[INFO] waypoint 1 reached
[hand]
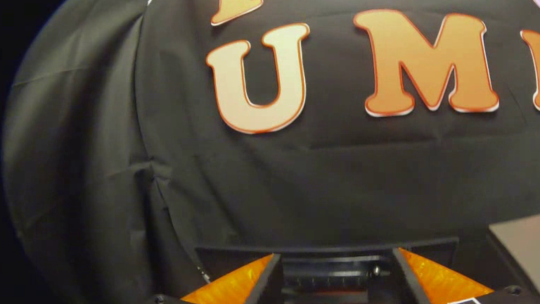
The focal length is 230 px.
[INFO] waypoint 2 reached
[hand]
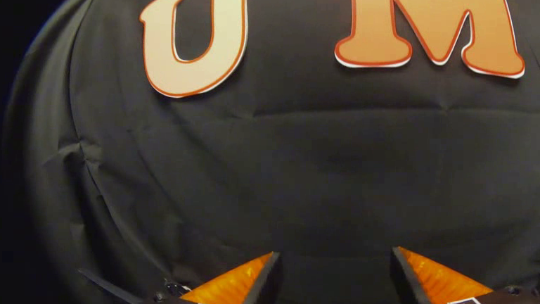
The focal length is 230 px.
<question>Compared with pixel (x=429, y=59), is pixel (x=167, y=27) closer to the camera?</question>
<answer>No</answer>
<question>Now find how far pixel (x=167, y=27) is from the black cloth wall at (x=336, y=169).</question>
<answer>Around 46.1 centimetres</answer>
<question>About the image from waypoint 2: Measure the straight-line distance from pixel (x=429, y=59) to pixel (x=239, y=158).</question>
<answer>Around 35.1 centimetres</answer>
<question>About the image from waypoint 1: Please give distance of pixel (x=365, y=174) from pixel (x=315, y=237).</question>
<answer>Around 24.6 centimetres</answer>
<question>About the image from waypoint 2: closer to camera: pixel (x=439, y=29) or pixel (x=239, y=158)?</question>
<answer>Pixel (x=439, y=29)</answer>
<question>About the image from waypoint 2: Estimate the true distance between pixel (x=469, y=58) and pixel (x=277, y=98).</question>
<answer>Around 31.3 centimetres</answer>
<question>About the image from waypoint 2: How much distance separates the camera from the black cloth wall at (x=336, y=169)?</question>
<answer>Around 34.8 centimetres</answer>
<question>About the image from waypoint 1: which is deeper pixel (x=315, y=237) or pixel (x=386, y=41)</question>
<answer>Pixel (x=315, y=237)</answer>
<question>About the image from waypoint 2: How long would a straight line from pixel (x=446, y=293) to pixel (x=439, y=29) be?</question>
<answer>Around 37.2 centimetres</answer>
